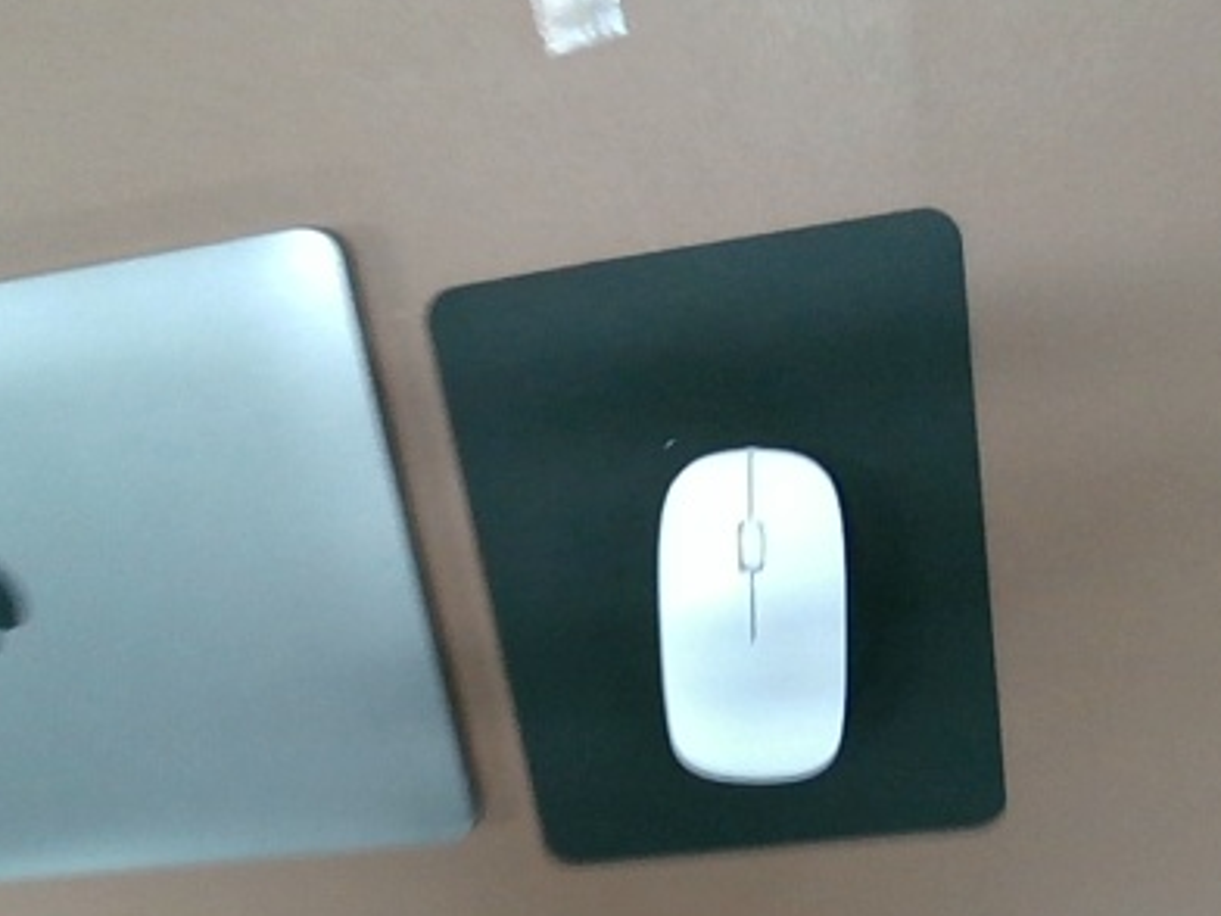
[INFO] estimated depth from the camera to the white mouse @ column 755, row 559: 37.2cm
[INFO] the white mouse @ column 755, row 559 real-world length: 11.3cm
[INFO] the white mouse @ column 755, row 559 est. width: 5.7cm
